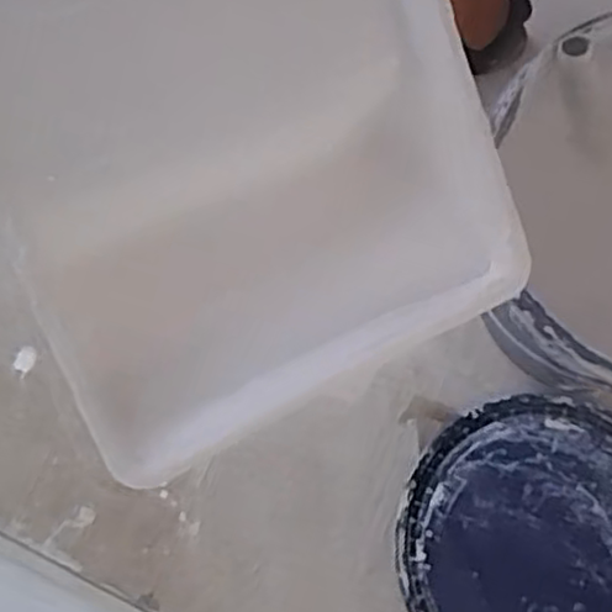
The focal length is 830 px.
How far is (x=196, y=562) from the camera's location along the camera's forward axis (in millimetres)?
977

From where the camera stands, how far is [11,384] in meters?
1.029

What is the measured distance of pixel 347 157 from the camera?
50.1 cm

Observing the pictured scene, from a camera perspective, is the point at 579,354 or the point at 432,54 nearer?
the point at 432,54

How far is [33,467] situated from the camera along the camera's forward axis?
1010 millimetres

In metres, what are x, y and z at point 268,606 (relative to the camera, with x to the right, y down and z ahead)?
(-0.040, 0.321, 0.963)

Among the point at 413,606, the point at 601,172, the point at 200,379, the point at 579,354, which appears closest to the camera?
the point at 200,379

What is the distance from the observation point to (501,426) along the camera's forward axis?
3.067ft

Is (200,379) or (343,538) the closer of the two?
(200,379)

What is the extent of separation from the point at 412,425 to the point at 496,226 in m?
0.486

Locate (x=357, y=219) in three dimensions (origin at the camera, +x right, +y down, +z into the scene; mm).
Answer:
(31, -53, 501)

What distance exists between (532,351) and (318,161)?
0.279 meters

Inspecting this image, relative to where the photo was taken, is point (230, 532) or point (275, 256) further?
point (230, 532)

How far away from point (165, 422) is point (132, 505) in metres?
0.560

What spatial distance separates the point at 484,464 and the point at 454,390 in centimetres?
8.4

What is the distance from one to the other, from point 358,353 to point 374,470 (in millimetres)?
493

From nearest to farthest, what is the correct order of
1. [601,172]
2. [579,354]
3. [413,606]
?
[579,354]
[601,172]
[413,606]

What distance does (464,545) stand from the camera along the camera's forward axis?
3.017 ft

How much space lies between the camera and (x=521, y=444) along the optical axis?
92.8 centimetres

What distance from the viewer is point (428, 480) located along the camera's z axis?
0.937 metres

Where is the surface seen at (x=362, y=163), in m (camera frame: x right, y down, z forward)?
(0.034, -0.088, 0.502)

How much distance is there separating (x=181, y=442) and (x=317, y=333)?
0.320ft

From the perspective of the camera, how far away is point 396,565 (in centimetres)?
93.0
